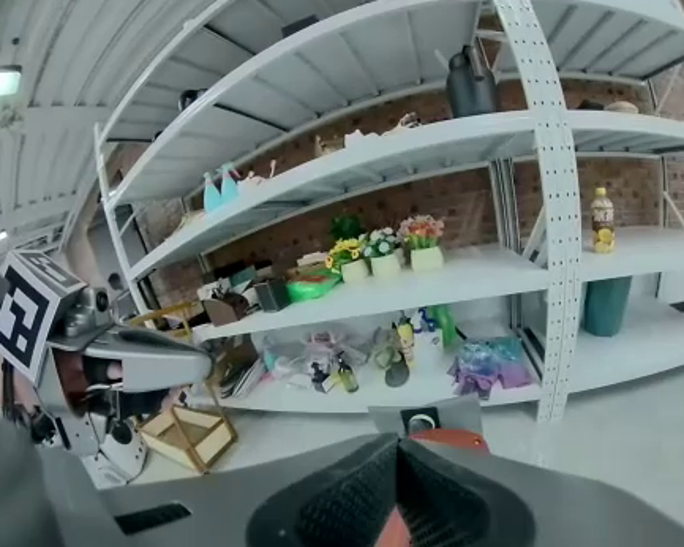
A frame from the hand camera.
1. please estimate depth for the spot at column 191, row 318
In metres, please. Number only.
1.28
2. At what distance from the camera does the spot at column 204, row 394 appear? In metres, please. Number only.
1.37
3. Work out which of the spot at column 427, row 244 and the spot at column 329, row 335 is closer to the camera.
spot at column 427, row 244
